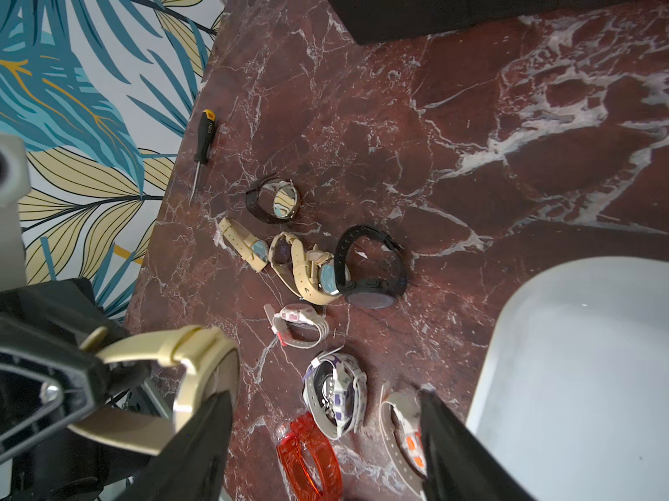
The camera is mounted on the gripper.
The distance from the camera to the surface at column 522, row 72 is 236 millimetres.
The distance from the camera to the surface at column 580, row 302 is 188 millimetres.
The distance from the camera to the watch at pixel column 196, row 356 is 90 millimetres.
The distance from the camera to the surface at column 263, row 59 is 443 millimetres.
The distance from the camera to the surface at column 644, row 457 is 165 millimetres.
